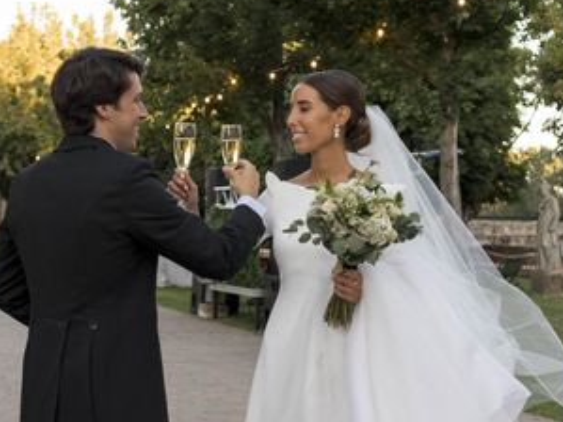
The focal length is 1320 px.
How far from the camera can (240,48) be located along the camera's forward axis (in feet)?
63.4

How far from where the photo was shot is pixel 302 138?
480 centimetres

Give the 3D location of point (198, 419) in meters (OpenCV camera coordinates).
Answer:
(-0.66, 1.67, 10.67)

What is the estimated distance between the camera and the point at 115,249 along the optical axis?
375 cm

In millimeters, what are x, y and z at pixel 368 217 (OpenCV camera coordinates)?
(293, 22, 4470)

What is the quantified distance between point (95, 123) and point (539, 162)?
4129 centimetres

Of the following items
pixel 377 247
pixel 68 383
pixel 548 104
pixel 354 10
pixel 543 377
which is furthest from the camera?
pixel 548 104

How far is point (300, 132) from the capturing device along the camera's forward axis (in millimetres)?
4793

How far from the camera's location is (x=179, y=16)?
60.5 feet

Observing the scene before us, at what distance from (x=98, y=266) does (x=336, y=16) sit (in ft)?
47.4

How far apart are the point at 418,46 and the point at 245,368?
5.91 m

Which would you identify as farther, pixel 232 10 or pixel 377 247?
pixel 232 10

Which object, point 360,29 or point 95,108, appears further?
point 360,29

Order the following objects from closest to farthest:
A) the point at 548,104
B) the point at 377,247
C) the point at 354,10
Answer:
1. the point at 377,247
2. the point at 354,10
3. the point at 548,104

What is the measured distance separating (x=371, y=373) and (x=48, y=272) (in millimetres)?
1409

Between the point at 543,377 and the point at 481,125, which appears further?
the point at 481,125

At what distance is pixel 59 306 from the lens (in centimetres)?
381

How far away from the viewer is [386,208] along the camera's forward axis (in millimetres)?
4539

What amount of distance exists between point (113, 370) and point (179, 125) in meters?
1.55

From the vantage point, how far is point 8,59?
190ft

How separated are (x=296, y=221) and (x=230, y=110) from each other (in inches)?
763

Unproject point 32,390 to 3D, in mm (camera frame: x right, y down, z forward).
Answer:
(-723, 522, 3865)

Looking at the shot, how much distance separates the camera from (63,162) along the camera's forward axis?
3787 mm
